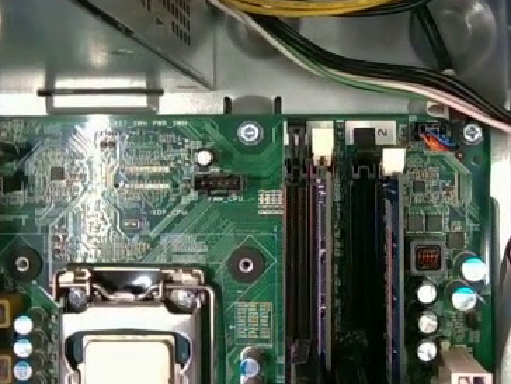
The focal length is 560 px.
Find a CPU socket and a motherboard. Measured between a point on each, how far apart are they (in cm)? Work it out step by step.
CPU socket: pixel (135, 325), depth: about 17.8 cm
Motherboard: pixel (61, 279), depth: about 18.1 cm
Offset in the image plane: about 2.9 cm
Depth offset = 18.1 - 17.8 = 0.3 cm
Total distance = sqrt(offset in the image plane^2 + depth offset^2) = sqrt(2.9^2 + 0.3^2) = 2.9 cm
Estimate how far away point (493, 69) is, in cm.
19.0
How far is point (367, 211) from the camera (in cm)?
16.8
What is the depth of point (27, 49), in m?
0.117
